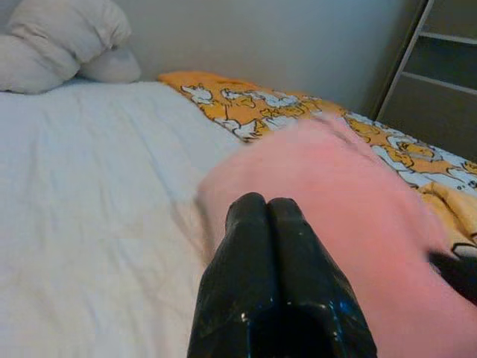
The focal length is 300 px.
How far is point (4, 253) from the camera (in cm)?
34.1
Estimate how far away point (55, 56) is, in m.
0.80
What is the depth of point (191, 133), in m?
0.76
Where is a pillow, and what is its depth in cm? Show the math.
Location: (116, 66)
Opposite edges: (109, 50), (109, 82)
Apparent size = 82 − 50 = 32 px
Actual size ≈ 9.7 cm
Depth = focal length × actual size ÷ apparent size = 300 × 9.7 ÷ 32 = 90.9 cm
